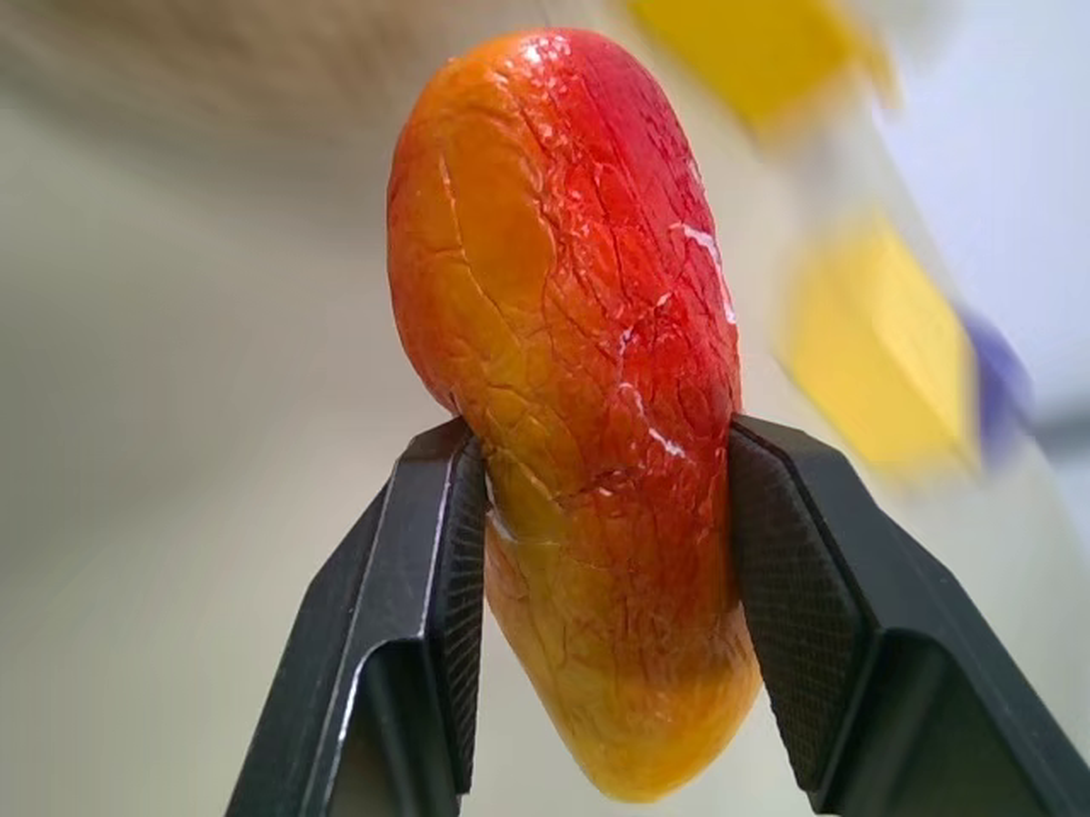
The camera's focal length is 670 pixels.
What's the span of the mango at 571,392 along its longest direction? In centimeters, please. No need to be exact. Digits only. 10
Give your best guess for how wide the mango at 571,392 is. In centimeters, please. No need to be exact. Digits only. 3
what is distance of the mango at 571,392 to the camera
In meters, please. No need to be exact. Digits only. 0.08
